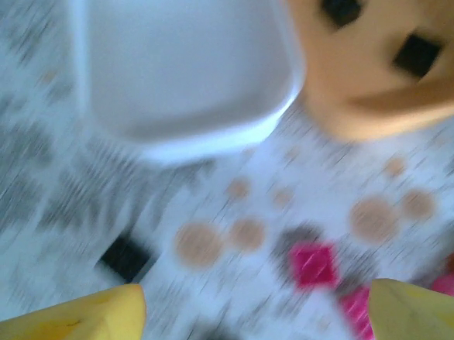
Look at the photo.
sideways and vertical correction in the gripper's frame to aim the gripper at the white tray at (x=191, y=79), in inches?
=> 2.3 inches left, 1.5 inches up
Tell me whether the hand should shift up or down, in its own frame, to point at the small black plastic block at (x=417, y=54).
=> up
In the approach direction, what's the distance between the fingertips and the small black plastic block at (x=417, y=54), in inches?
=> 8.6 inches
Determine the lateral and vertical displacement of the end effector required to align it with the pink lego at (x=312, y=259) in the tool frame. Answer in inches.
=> 1.7 inches right, 2.9 inches down
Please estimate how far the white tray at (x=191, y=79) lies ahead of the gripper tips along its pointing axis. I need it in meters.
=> 0.233 meters
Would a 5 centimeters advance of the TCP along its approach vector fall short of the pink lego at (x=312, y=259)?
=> yes
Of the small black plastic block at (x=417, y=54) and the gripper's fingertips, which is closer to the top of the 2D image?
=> the small black plastic block at (x=417, y=54)
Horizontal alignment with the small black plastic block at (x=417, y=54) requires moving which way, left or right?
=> right
